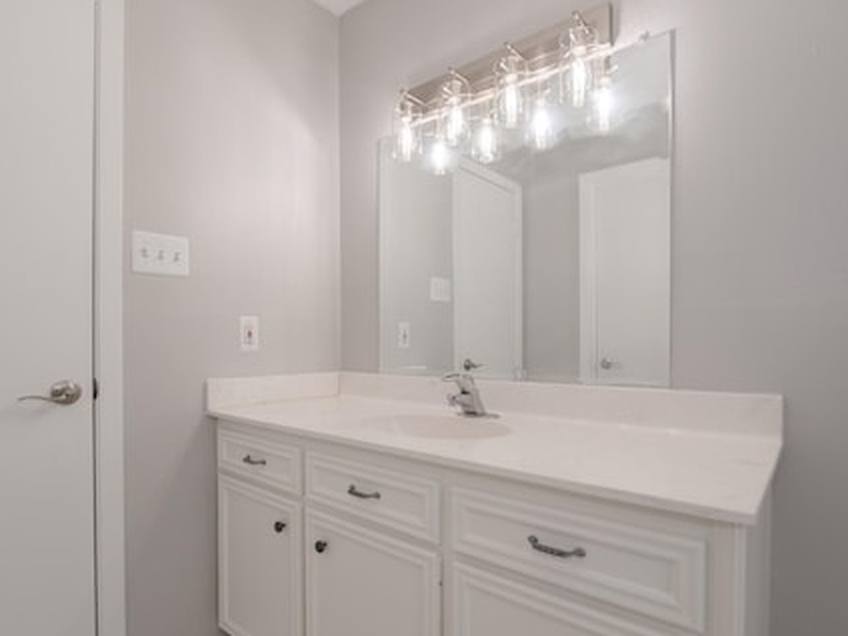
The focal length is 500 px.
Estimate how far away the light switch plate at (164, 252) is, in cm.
150.2
